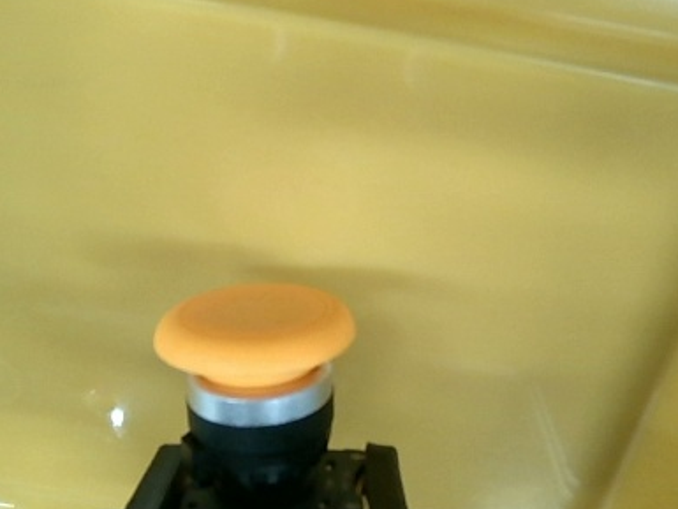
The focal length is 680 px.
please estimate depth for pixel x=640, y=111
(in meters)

0.147 m

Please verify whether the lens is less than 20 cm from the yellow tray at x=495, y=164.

yes

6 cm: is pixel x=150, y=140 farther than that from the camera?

yes

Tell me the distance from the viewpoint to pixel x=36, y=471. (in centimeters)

20.1 cm

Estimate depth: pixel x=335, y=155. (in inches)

6.1 in

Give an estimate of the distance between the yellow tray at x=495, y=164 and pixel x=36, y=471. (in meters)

0.158 m

